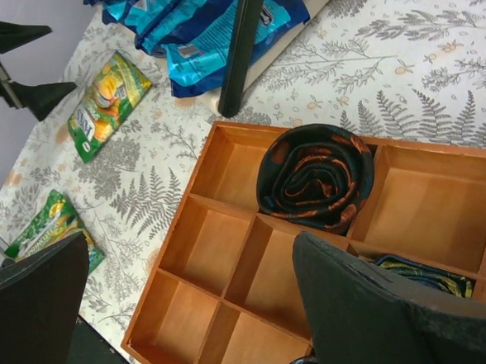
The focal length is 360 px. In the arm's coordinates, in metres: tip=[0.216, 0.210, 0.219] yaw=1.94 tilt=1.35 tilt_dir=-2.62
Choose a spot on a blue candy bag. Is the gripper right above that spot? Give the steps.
Blue candy bag: pixel (197, 59)
Spot straight below the gripper: (328, 301)
Offset right in the image ≈ -0.084 m
Offset up in the image ≈ 0.262 m
Image right, in the arm's axes = (cos(yaw), sin(yaw)) = (cos(1.94), sin(1.94)) = (-0.361, 0.933)
Image up, in the arm's axes = (-sin(yaw), cos(yaw)) = (-0.933, -0.361)
Move = offset right * image right + offset up * image up = -0.084 * (-0.361, 0.933) + 0.262 * (-0.933, -0.361) = (-0.214, -0.173) m
Goal = tip + move = (0.216, 0.210) + (-0.214, -0.173) = (0.002, 0.037) m
Length of the move = sqrt((-0.214)^2 + (-0.173)^2) = 0.275 m
Lined up (within 0.02 m)? 0.275 >= 0.02, so no
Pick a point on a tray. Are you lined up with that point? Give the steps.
Tray: pixel (218, 330)
Spot straight below the gripper: (328, 301)
Offset right in the image ≈ -0.095 m
Offset up in the image ≈ -0.022 m
Image right, in the arm's axes = (cos(yaw), sin(yaw)) = (cos(1.94), sin(1.94)) = (-0.361, 0.933)
Image up, in the arm's axes = (-sin(yaw), cos(yaw)) = (-0.933, -0.361)
Move = offset right * image right + offset up * image up = -0.095 * (-0.361, 0.933) + (-0.022) * (-0.933, -0.361) = (0.055, -0.081) m
Goal = tip + move = (0.216, 0.210) + (0.055, -0.081) = (0.271, 0.129) m
Length of the move = sqrt(0.055^2 + (-0.081)^2) = 0.098 m
Lined up (within 0.02 m)? 0.098 >= 0.02, so no
